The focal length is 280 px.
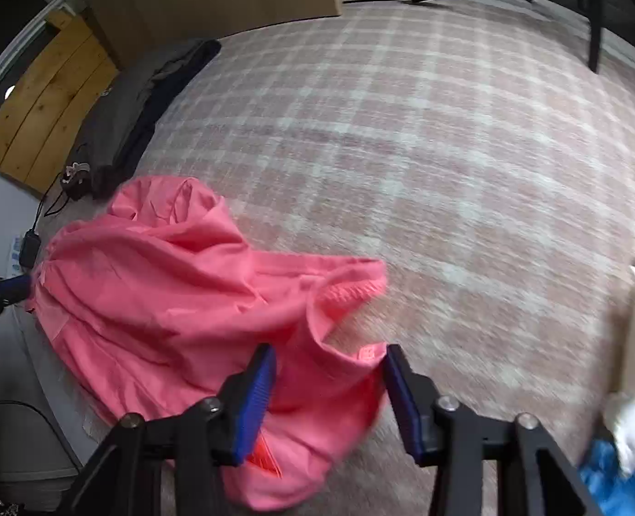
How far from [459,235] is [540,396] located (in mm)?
95

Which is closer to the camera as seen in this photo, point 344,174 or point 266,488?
point 266,488

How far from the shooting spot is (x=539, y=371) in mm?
96

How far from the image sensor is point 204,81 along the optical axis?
298 mm

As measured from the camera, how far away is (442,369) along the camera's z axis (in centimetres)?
11.6

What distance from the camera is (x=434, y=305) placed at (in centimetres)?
12.8

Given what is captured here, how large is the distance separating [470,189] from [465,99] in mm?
86

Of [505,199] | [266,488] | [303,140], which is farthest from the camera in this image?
[303,140]

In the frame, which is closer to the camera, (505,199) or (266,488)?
(266,488)

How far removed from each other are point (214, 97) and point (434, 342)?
314 mm

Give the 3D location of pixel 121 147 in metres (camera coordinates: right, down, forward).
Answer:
(-0.245, -0.143, 0.274)

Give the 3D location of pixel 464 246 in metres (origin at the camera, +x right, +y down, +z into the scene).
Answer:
(0.076, -0.007, 0.133)

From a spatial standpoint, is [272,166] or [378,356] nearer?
[378,356]

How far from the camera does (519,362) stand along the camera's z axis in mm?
103

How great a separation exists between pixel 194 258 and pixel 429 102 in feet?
0.627

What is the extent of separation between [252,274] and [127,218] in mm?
147

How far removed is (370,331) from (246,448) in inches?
3.29

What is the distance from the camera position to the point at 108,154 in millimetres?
257

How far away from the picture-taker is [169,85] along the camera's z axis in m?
0.307

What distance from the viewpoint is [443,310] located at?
0.413 ft

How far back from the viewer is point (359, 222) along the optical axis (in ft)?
0.512

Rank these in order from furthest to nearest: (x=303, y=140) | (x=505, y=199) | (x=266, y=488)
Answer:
(x=303, y=140)
(x=505, y=199)
(x=266, y=488)

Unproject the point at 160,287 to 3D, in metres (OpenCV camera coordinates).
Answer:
(-0.099, 0.017, 0.158)
